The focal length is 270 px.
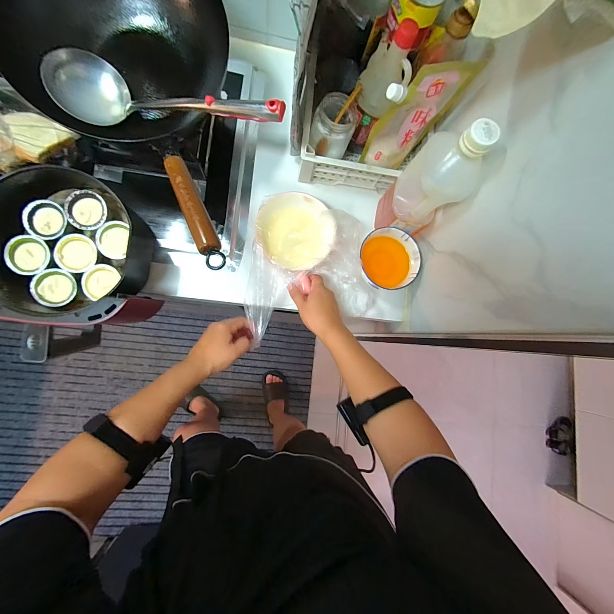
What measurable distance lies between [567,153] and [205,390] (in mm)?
1348

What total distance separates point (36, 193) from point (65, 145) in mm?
95

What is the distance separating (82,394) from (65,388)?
86 millimetres

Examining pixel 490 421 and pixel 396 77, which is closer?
pixel 396 77

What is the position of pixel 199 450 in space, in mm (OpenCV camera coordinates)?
(-265, 353, 658)

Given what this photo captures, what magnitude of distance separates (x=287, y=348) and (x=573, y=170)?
45.65 inches

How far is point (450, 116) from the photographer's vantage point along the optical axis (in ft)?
1.63

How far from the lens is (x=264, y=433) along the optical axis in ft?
4.13

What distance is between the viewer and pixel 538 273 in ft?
0.98

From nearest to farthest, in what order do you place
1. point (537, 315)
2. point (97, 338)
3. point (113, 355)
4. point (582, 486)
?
point (537, 315), point (97, 338), point (113, 355), point (582, 486)

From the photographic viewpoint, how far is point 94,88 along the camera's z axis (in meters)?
0.44

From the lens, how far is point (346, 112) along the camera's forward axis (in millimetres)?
503

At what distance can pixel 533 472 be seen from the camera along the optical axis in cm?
155.2

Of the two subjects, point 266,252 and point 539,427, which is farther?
point 539,427

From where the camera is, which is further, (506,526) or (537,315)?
(506,526)

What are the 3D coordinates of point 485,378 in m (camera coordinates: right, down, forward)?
(1.013, 0.406, 1.516)

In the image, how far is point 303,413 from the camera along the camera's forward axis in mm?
1306

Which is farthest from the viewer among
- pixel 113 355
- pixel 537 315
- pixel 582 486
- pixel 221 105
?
pixel 582 486

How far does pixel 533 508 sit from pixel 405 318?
1.81m

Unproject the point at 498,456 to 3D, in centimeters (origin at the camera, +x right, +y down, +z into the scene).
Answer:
(106.8, 83.5, 149.4)

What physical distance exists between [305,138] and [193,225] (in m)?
0.30

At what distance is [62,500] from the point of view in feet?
0.86

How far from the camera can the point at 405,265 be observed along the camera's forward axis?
55.8cm
